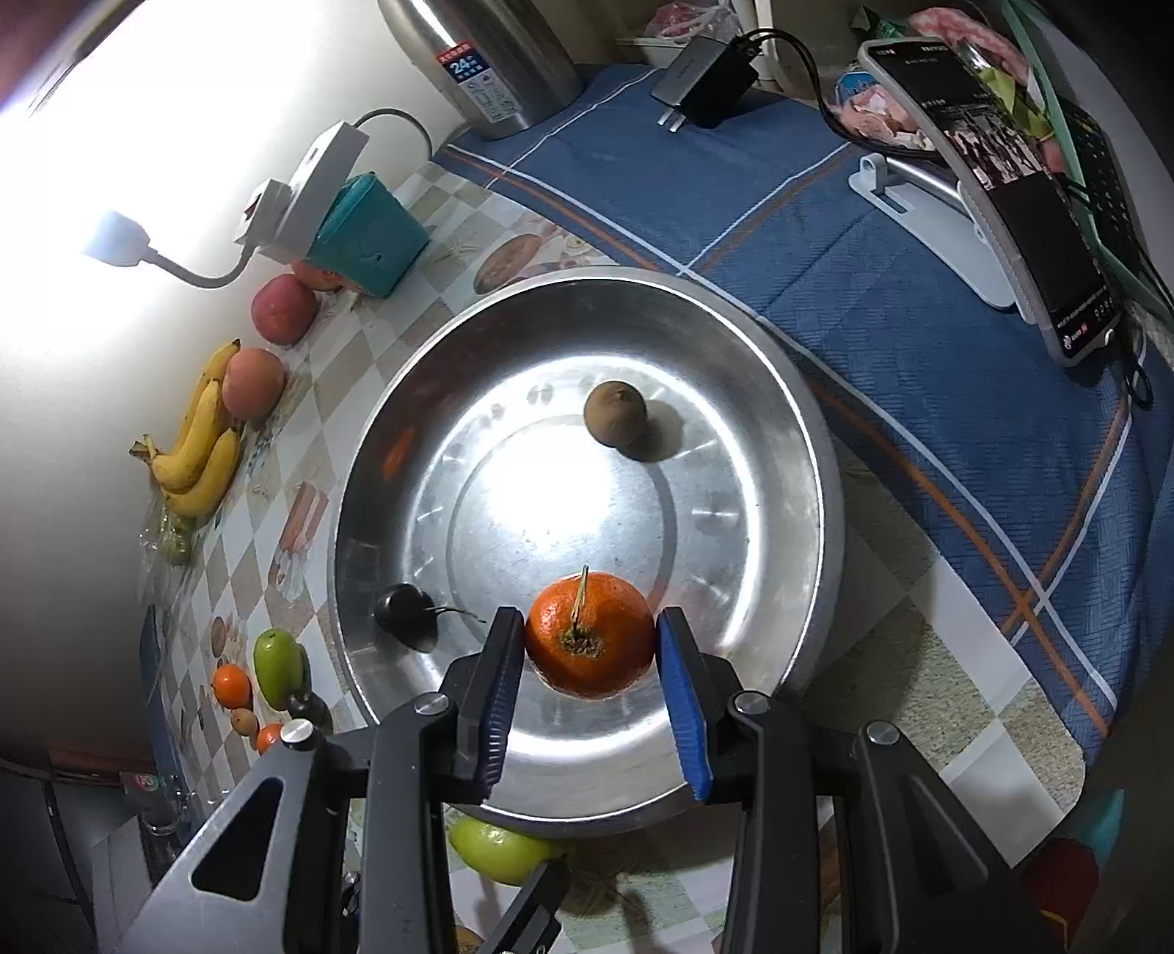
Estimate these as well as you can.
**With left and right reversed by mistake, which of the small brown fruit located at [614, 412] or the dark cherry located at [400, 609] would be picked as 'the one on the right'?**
the dark cherry

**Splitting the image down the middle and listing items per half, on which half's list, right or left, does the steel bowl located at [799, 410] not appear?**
left

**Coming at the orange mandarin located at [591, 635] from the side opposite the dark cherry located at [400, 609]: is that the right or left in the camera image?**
right

